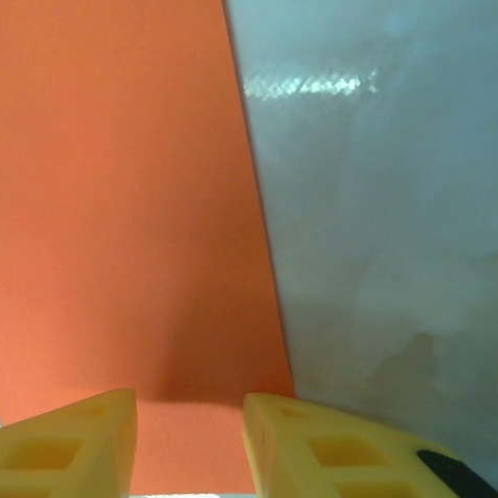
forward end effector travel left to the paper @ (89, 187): 1.3 centimetres
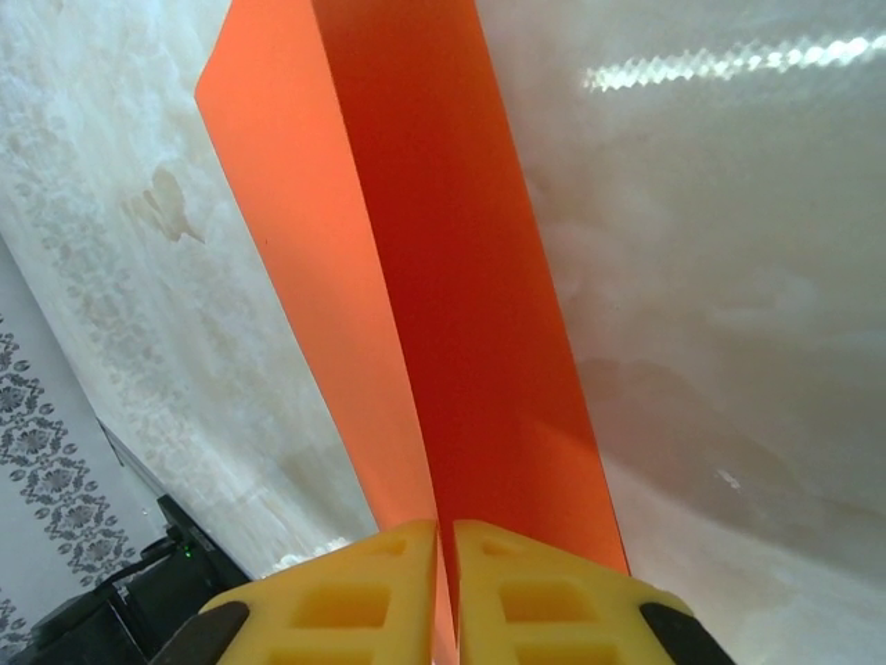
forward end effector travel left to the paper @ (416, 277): 1.0 centimetres
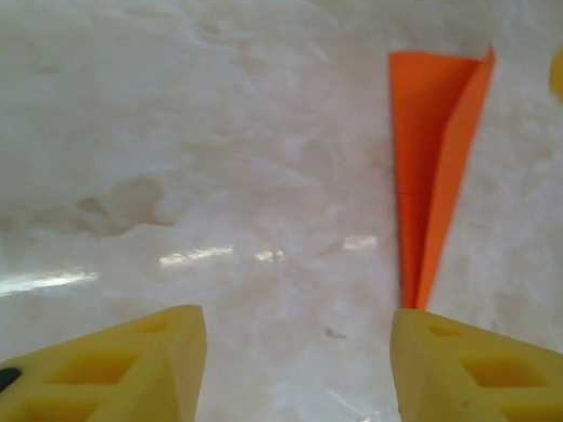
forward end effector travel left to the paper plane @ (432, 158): 18.7 centimetres
